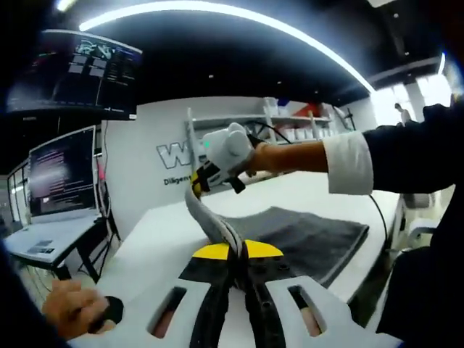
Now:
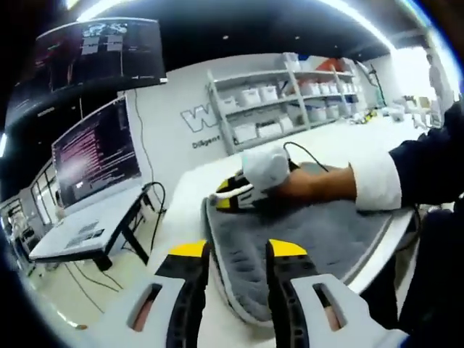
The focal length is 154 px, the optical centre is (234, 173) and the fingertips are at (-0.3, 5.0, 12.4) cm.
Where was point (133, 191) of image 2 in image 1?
[87, 220]
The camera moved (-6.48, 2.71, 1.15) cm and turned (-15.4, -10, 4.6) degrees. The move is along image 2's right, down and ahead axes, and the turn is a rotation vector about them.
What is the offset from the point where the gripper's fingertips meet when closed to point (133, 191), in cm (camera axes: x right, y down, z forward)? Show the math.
In image 1: (87, 220)
Lens distortion: too large to triangulate
Depth by eye ~ 28.2 cm
Right of the camera ~ -22.2 cm
Down from the camera ~ 3.9 cm
From the fingertips = (right, down, depth) - fingertips = (-22.2, 3.9, 28.2) - (-0.3, 5.0, 12.4) = (-21.9, -1.1, 15.8) cm
Would the fingertips close on that exact spot? no
